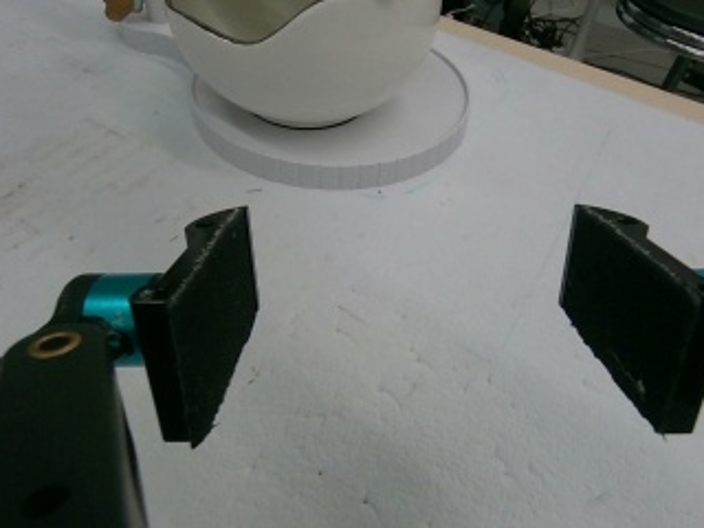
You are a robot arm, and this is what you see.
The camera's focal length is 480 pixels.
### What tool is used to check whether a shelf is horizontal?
A spirit level

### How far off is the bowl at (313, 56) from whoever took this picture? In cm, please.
19.8 cm

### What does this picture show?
It shows an open two-fingered gripper with black pads over a white surface, with a white bowl on a round white base ahead of it.

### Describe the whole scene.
A black gripper with teal metal parts is held open above a scuffed white tabletop. Beyond it, a white bowl with a wavy dark-edged rim sits on a flat round white stand. Past the table's light wooden edge, there are dark cables and part of what looks like a chair or stool.

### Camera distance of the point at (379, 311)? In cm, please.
19.8 cm

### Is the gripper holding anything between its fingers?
No, the space between its fingers is empty.

